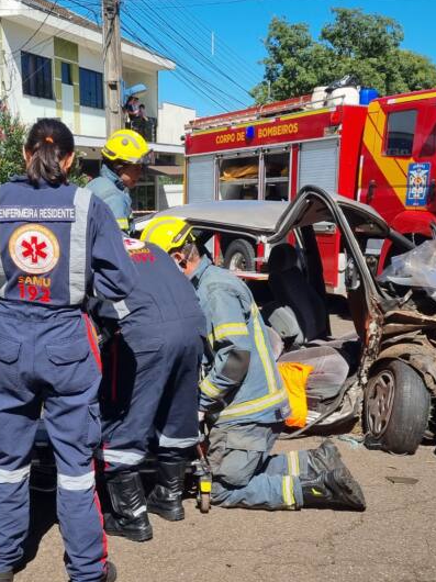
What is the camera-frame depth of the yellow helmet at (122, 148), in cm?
540.6
